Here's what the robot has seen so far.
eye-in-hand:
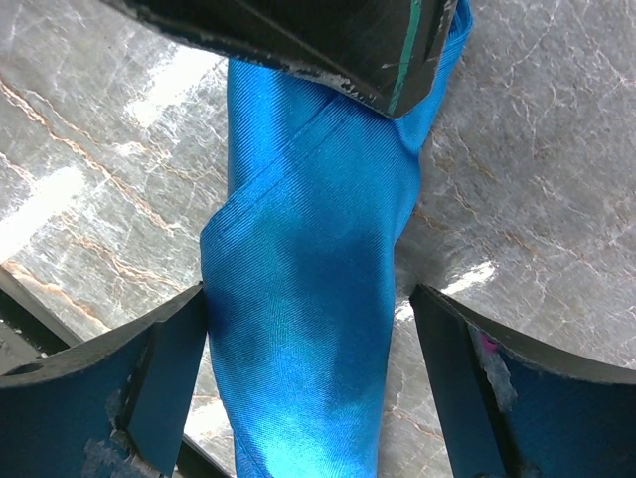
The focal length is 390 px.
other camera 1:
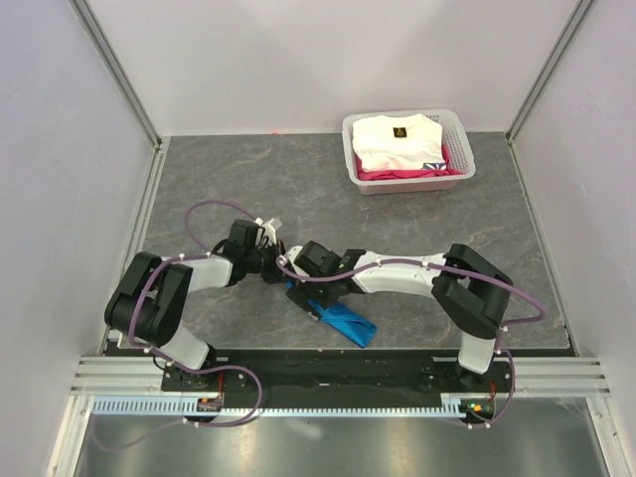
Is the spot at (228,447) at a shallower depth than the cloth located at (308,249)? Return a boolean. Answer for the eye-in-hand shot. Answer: false
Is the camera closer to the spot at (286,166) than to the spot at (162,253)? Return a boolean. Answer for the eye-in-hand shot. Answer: true
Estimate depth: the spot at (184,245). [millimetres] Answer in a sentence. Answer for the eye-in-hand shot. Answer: It's 153mm away.
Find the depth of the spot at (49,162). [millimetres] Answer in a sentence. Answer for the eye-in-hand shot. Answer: I'd estimate 143mm.
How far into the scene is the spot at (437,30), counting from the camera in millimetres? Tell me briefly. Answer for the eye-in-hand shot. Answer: 81mm from the camera.
